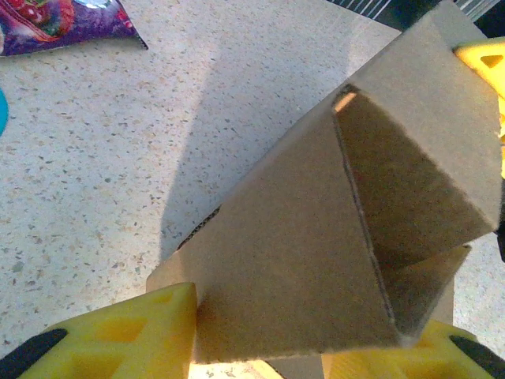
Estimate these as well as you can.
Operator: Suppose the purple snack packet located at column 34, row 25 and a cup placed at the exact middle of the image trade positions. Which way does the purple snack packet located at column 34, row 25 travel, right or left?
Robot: Right.
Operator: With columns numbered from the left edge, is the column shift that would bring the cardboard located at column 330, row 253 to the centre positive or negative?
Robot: Negative.
